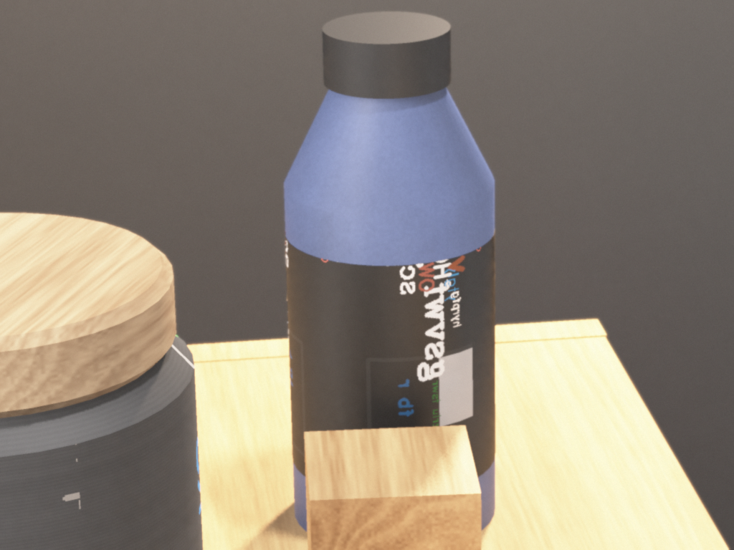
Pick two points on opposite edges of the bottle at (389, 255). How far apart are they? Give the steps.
Actual size ≈ 9.9 cm
Opposite edges: (387, 11), (391, 427)
Size in pixels = √((391 − 387)² + (427 − 11)²) = 416 px
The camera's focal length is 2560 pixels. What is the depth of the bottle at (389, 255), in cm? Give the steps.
Depth = focal length × actual size / size in pixels = 2560 × 9.9 / 416 = 60.9 cm
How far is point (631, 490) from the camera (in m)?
0.648
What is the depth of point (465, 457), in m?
0.578
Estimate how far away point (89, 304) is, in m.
0.450
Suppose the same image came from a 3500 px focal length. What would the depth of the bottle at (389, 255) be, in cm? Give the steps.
Depth = focal length × actual size / size in pixels = 3500 × 9.9 / 416 = 83.3 cm
